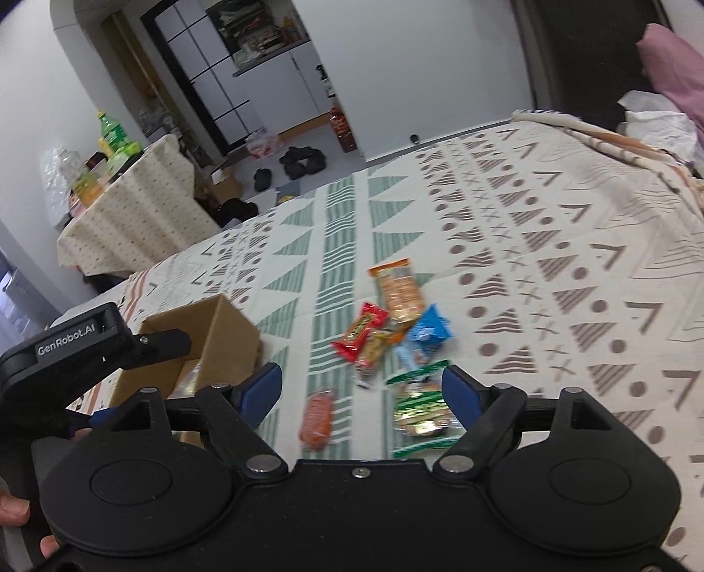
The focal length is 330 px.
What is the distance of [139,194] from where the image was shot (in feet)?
2.556

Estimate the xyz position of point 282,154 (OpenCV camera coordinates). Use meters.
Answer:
(-0.592, -1.023, 2.299)

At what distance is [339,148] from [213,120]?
5.983 ft

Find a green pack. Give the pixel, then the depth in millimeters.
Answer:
[423,407], 252 millimeters

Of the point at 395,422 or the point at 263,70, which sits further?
the point at 263,70

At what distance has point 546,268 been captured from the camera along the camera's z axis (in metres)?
0.312

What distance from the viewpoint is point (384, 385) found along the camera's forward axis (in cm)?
30.3

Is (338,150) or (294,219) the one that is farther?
(338,150)

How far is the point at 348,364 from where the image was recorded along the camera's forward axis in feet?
1.101

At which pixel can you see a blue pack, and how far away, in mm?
[427, 336], 287 mm

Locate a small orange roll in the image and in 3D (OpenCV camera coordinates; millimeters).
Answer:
(318,418), at (-40, 120, 289)

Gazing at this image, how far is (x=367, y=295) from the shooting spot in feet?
1.286

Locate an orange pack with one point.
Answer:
(398, 290)

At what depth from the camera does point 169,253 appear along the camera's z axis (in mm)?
925

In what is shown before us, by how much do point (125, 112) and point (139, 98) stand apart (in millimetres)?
1496

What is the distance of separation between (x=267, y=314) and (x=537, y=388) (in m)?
0.348

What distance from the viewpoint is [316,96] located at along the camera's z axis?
2318 millimetres

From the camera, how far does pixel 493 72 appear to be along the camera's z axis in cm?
119.3

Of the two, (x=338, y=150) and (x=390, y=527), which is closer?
(x=390, y=527)

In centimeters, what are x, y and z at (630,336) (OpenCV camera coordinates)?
(24.5, 4.3, 22.2)

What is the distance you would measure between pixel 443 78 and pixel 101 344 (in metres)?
1.574

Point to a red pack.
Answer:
(362, 332)
